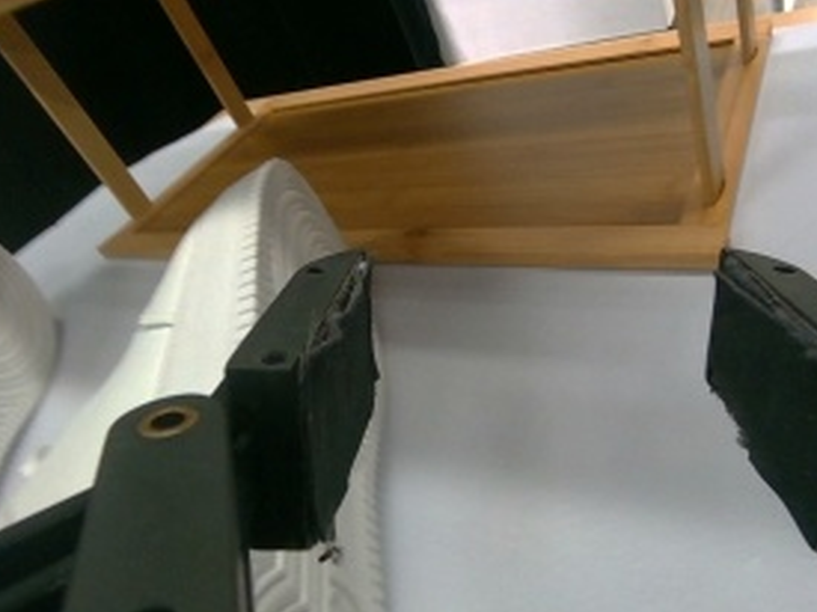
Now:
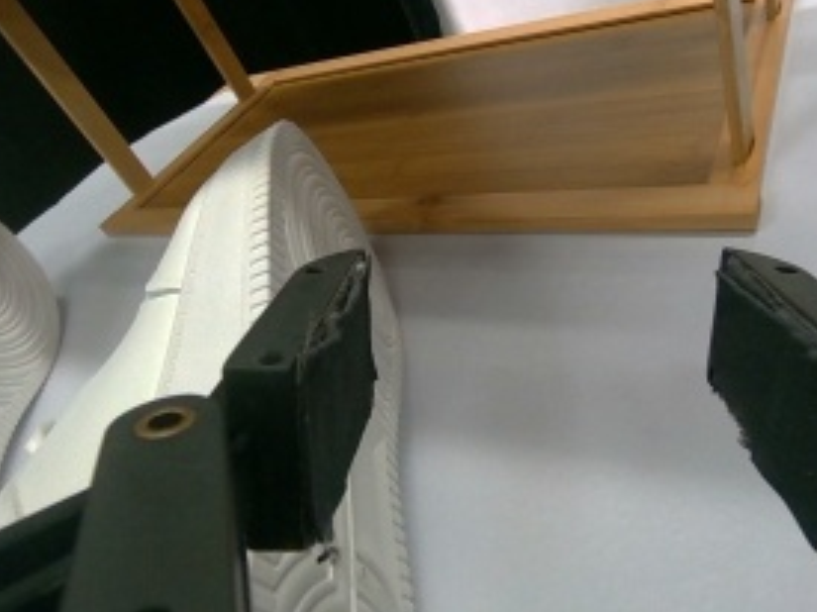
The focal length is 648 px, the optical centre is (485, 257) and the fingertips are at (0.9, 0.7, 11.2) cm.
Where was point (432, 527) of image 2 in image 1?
[407, 552]
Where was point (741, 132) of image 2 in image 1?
[711, 174]
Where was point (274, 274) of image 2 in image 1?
[260, 298]
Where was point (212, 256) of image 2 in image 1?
[205, 282]
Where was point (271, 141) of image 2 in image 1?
[264, 178]
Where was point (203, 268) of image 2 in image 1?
[196, 294]
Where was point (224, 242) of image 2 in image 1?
[217, 267]
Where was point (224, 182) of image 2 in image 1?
[220, 210]
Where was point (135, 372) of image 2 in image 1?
[128, 397]
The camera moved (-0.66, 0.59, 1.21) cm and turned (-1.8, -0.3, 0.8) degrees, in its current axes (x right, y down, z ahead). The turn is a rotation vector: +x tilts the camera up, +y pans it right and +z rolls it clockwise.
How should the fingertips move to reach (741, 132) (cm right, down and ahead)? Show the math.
In image 1: (711, 174)
Lens distortion: small
Corrected for the turn = (711, 174) rotated by (1.8, 0.3, -0.8) degrees = (715, 150)
Disparity in x = 715 - 741 = -26 px
Pixels from centre = 715 - 485 = 230 px
Depth = (focal length * move right - pixels from centre * move ahead) / disparity = (648 * (-0.66) - 230 * 1.21) / (-26) = (-427.68 - 278.3) / (-26) = -705.98 / (-26) = 27.2 cm
Right of the camera = (x - centre x) * depth / focal length = (741 - 485) * 27.2 / 648 = 10.7 cm
Down from the camera = (y - centre y) * depth / focal length = (132 - 257) * 27.2 / 648 = -5.2 cm
Offset = (right, down, depth) - fingertips = (10.7, -5.2, 27.2) - (0.9, 0.7, 11.2) = (9.8, -5.9, 16.0) cm
Would the fingertips close on that exact spot? no
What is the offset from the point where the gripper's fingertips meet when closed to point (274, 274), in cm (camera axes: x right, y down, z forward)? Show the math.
In image 1: (260, 298)
Lens distortion: small
Corrected for the turn = (260, 298) rotated by (1.8, 0.3, -0.8) degrees = (265, 281)
Disparity in x = 265 - 274 = -9 px, too small to triangulate
Depth by eye: about 18.4 cm
Right of the camera = (x - centre x) * depth / focal length = (274 - 485) * 18.4 / 648 = -6.0 cm
Down from the camera = (y - centre y) * depth / focal length = (274 - 257) * 18.4 / 648 = 0.5 cm
Offset = (right, down, depth) - fingertips = (-6.0, 0.5, 18.4) - (0.9, 0.7, 11.2) = (-6.9, -0.2, 7.2) cm
Would the fingertips close on that exact spot? no
